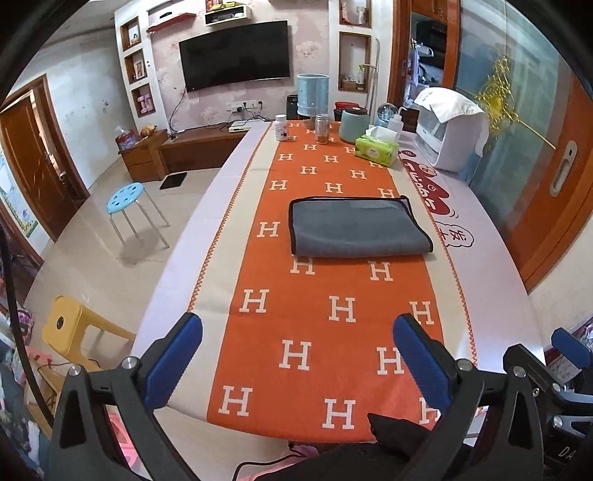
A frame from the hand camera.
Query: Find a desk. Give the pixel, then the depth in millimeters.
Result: (229, 178), 641 mm
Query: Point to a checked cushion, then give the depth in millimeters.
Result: not in frame
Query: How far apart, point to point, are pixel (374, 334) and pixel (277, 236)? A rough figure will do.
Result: 275 mm
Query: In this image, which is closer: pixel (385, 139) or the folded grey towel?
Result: the folded grey towel
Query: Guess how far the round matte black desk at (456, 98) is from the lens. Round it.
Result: not in this picture
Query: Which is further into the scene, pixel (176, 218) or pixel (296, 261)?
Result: pixel (176, 218)
